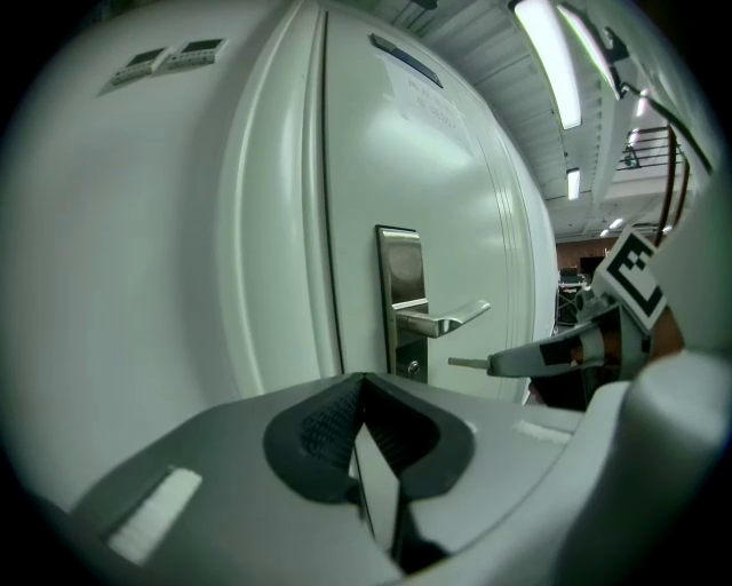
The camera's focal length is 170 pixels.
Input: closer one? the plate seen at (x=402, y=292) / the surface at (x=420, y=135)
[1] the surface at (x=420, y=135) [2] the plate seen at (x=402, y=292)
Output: 2
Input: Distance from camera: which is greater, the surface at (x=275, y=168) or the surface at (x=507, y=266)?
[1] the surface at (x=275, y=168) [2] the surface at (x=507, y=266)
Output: 2
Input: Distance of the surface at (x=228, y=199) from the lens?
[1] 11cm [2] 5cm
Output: 1
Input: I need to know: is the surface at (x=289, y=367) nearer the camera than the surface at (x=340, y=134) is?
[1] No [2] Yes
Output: 2
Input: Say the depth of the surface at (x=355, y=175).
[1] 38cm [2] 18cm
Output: 2
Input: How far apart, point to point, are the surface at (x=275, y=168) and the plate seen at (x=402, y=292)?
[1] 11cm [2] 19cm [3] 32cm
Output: 2
